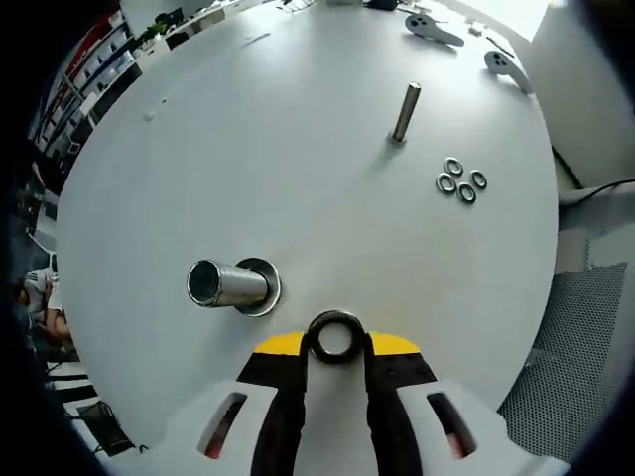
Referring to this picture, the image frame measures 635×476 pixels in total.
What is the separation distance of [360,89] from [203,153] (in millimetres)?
169

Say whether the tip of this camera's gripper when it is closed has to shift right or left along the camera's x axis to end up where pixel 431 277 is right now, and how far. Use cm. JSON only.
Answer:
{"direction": "right", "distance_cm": 6.8}

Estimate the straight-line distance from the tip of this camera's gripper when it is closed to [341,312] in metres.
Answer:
0.013

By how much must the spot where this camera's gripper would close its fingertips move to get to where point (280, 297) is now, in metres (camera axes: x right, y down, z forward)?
(-0.030, -0.016, 0.002)

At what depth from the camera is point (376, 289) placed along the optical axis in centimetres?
12.7

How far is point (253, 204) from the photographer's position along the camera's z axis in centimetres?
14.3

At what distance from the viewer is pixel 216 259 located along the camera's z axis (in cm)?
13.4

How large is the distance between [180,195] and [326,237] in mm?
139

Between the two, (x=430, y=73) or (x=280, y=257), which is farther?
(x=430, y=73)

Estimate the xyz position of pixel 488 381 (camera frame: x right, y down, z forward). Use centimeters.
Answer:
(12.4, 11.1, 10.5)

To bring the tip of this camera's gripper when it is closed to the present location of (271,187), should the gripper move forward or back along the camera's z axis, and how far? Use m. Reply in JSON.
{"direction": "forward", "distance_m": 0.022}

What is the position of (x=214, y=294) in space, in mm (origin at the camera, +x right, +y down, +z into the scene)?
(-43, 18, 66)

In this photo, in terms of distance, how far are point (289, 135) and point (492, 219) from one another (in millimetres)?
185

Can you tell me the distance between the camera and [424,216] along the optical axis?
0.453 feet

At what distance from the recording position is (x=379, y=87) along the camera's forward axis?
6.96 inches

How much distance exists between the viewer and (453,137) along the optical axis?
0.158 m

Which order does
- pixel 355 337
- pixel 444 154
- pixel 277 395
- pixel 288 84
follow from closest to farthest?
pixel 277 395 < pixel 355 337 < pixel 444 154 < pixel 288 84

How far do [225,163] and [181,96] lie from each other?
21.4 centimetres

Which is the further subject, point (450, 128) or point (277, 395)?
point (450, 128)

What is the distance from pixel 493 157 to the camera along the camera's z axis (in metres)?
0.154

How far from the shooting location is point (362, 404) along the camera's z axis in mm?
108

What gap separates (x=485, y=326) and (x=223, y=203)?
0.719 feet

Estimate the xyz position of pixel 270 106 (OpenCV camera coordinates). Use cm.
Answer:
(-6.2, -13.5, 17.1)

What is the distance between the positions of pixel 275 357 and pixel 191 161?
0.614 feet

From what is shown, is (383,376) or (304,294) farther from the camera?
(304,294)

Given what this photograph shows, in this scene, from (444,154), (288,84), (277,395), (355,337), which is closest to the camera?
(277,395)

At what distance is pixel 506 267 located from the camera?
0.416ft
